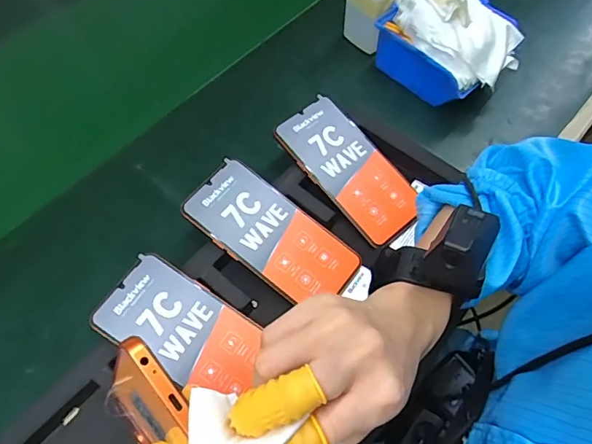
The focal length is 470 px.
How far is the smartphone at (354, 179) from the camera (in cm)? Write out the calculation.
Edges: (297, 113), (404, 229)
Real size across the line of sight ≈ 16.0 cm
Size in the image = √((404 - 297)² + (229 - 113)²) = 158 px
Depth = focal length × real size / size in the image = 470 × 16.0 / 158 = 47.6 cm
